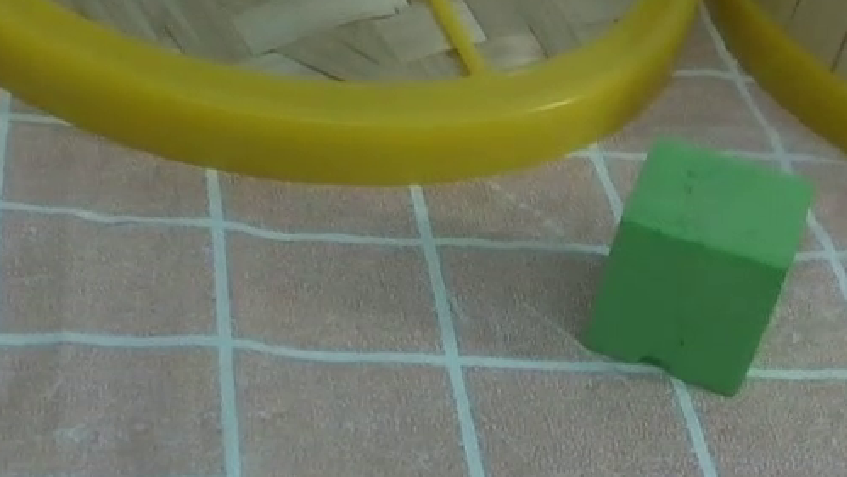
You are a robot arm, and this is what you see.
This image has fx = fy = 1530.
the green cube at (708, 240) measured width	3 cm
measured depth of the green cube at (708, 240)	31 cm
